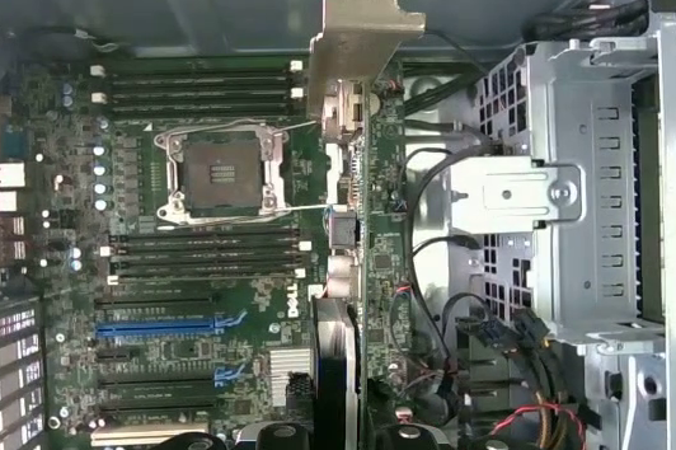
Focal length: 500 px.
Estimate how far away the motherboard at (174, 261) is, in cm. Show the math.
True span ~ 29.1 cm
Edges: (25, 273), (402, 245)
Span in the image = sqrt((402 - 25)**2 + (273 - 245)**2) = 378 px
Depth = focal length * true span / span in the image = 500 * 29.1 / 378 = 38.5 cm
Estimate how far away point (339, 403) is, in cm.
13.4
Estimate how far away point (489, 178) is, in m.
0.316
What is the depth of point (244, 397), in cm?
39.1
